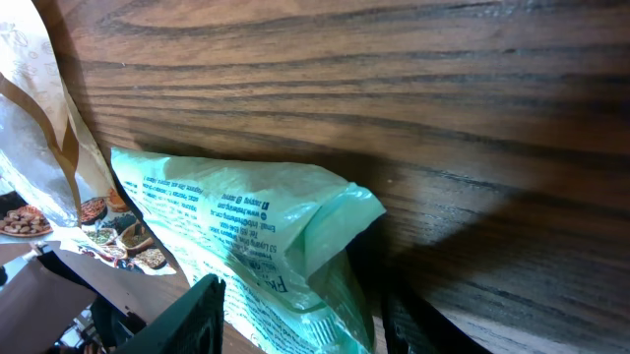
**Question:** Check whether the distance from the camera to the spot at pixel <68, 129> exceeds 0.3 metres.
[A] No
[B] Yes
**Answer:** A

**Question:** Camera-to-spot at pixel <194, 221> range?
[A] 0.19 metres
[B] 0.10 metres
**Answer:** B

**Question:** Say the depth of the spot at pixel <170, 301>.
[A] 0.27 metres
[B] 0.47 metres
[C] 0.10 metres
[D] 0.16 metres
**Answer:** A

**Question:** The spot at pixel <54, 121> is how far from the camera?
[A] 0.07 metres
[B] 0.15 metres
[C] 0.31 metres
[D] 0.64 metres
**Answer:** B

**Question:** Check whether the spot at pixel <167, 192> lies at a greater depth than the spot at pixel <151, 301>.
[A] No
[B] Yes
**Answer:** A

**Question:** Estimate depth: the spot at pixel <502, 184>.
[A] 0.06 metres
[B] 0.12 metres
[C] 0.23 metres
**Answer:** A

**Question:** Report the point-to-point distance between the spot at pixel <68, 129> and the spot at pixel <167, 192>.
[A] 0.03 metres
[B] 0.09 metres
[C] 0.06 metres
**Answer:** B

